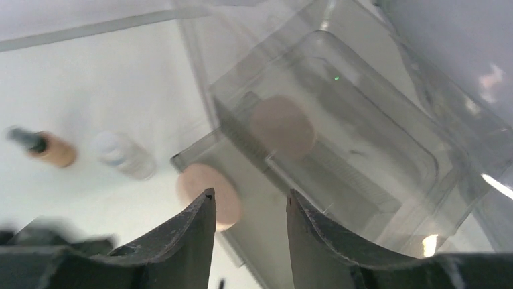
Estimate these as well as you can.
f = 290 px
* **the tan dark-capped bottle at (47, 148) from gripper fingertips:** 13 inches
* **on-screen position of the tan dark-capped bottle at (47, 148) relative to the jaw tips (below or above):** above
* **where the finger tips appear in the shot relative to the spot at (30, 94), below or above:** below
